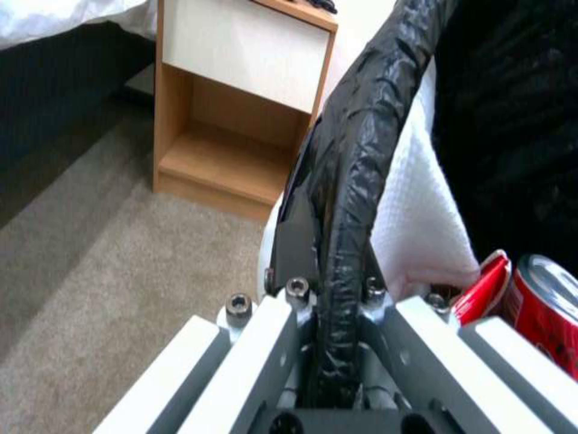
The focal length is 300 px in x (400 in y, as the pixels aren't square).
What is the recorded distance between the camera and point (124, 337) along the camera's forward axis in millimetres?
516

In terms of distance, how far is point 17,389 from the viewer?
425 mm

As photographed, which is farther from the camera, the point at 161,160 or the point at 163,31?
the point at 161,160

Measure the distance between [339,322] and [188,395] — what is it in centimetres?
4.5

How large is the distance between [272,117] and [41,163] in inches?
25.61

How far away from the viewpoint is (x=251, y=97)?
3.203 ft

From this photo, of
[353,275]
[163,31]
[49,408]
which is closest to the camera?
[353,275]

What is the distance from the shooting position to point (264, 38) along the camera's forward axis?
2.111 feet

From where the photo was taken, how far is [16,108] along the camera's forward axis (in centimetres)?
42.5

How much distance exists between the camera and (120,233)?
66.9 centimetres

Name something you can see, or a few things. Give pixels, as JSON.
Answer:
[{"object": "white slipper", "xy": [421, 222]}, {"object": "red can", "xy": [542, 313]}]

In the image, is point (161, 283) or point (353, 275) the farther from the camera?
point (161, 283)

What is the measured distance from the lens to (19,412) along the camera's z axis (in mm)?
408

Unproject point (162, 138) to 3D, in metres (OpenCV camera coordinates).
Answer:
(-0.329, -0.152, 0.761)

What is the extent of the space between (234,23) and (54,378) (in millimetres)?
586

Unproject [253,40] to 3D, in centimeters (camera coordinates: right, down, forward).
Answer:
(-7.8, -29.1, 64.5)

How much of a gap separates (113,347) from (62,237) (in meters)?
0.253

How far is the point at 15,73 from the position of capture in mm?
409
